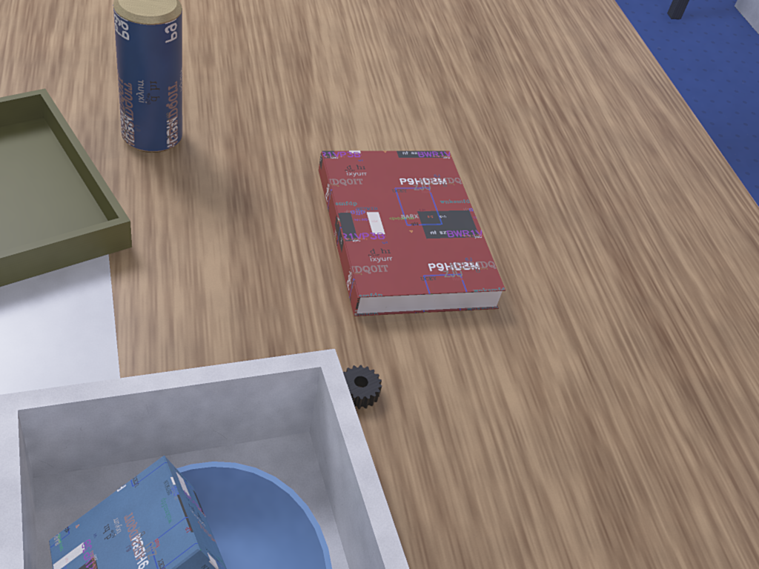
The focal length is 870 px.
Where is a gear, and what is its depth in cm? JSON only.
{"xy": [367, 385], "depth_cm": 61.8}
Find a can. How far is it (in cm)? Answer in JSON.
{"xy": [150, 72], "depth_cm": 70.9}
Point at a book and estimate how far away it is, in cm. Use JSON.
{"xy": [407, 233], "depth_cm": 71.9}
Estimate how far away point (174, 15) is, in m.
0.688
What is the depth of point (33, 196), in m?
0.705
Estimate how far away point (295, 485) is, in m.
0.563
